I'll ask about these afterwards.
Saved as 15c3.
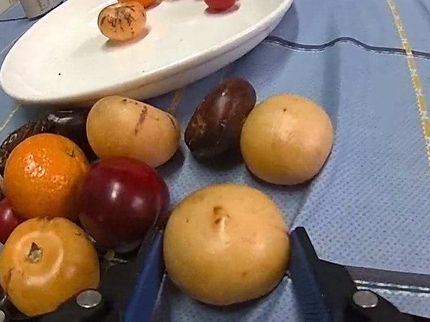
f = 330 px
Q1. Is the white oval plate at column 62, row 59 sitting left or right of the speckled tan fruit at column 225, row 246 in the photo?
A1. Left.

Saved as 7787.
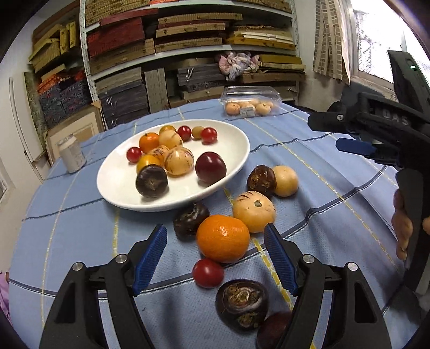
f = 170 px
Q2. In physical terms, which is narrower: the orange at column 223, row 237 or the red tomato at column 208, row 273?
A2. The red tomato.

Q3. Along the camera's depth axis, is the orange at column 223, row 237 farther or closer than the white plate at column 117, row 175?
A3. Closer.

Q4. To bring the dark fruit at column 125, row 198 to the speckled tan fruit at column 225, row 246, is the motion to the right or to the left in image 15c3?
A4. Right.

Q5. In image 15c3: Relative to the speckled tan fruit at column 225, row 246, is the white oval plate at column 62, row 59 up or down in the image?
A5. Up.

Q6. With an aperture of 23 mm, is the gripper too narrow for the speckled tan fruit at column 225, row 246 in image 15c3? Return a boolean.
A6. True

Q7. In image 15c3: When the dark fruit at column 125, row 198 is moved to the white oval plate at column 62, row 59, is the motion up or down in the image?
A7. Up.

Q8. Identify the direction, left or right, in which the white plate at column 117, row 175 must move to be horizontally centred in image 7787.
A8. Right.

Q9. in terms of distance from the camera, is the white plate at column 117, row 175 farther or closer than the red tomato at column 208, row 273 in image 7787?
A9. Farther.

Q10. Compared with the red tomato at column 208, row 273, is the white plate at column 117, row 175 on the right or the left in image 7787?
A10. Left.

